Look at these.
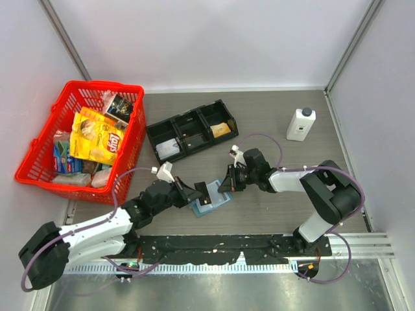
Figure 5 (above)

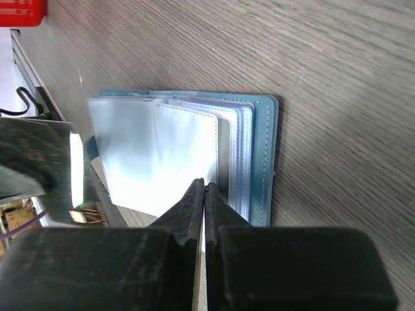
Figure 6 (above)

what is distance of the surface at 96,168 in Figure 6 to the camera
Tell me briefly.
Roughly 329mm.
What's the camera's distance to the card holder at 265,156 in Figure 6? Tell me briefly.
Roughly 125mm.
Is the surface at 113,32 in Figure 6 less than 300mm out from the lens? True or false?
True
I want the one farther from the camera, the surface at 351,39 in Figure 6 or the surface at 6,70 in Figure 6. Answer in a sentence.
The surface at 6,70 in Figure 6 is deeper.
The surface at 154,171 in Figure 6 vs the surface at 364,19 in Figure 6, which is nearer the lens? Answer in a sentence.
It looks like the surface at 364,19 in Figure 6 is nearer.
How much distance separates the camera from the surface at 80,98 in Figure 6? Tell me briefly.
323mm from the camera.
